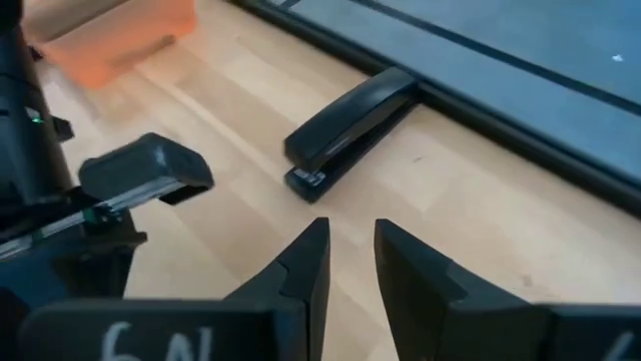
### Tell me how far the end effector's fingertips are from the black stapler located at <328, 144>. Report lengths in centimeters. Roughly is fine.
about 15 cm

